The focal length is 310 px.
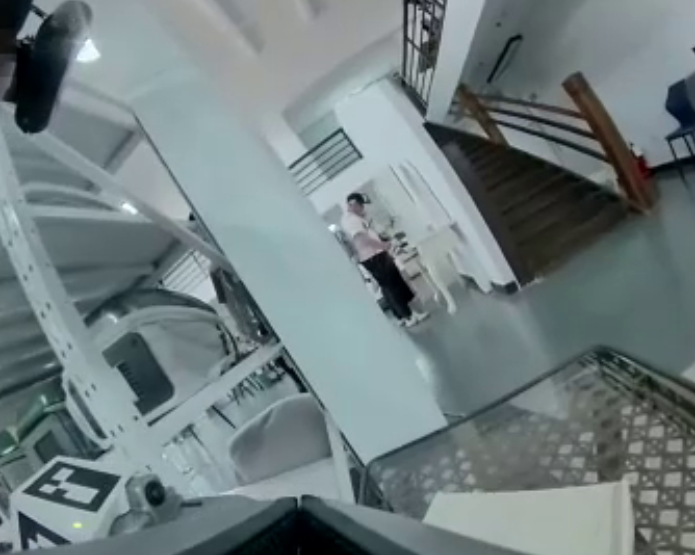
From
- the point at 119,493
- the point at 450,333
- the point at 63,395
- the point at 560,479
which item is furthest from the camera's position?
the point at 450,333

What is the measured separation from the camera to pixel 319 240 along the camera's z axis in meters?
0.705

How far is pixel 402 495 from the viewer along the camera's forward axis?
20.51 inches

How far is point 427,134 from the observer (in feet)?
7.969

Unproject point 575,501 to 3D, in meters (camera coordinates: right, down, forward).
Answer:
(0.260, 0.228, 0.254)

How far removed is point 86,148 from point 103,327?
27.15 inches

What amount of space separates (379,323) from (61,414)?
2.525ft

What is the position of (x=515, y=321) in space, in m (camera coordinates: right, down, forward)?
(1.108, 0.257, 1.969)

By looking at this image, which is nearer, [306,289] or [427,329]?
[306,289]

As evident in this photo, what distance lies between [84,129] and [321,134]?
209.12 inches

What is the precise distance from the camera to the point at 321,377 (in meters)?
0.713

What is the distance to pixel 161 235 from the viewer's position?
77.2 cm

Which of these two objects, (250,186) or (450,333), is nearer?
(250,186)

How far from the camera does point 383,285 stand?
3495 millimetres

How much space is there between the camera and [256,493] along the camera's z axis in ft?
2.834

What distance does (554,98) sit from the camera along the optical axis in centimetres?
359.9

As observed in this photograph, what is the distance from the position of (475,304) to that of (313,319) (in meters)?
2.366

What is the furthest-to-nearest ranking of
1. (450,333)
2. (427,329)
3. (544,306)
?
(427,329) → (450,333) → (544,306)

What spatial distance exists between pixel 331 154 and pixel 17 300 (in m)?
5.719

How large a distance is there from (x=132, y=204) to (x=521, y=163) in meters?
3.945

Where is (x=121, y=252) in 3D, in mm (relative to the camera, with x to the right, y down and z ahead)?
(-579, -85, 696)

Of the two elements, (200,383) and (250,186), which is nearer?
(200,383)

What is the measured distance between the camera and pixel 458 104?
14.321 ft
